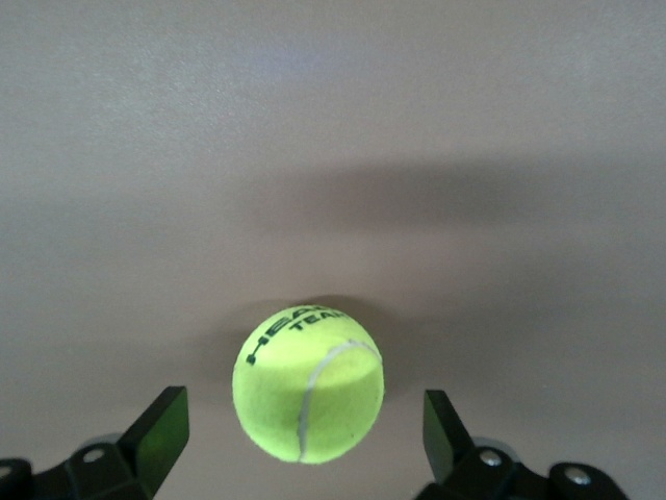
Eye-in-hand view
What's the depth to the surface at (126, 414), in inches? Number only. 8.7
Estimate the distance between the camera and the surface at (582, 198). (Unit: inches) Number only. 7.6
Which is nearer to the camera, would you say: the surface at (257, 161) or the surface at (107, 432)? surface at (257, 161)
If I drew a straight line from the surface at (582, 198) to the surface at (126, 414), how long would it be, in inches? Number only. 10.4
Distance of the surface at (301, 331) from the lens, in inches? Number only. 6.5
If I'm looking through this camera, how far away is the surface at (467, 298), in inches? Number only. 8.1
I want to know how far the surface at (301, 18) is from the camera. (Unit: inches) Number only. 6.8
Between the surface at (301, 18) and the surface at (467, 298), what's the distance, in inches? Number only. 6.0
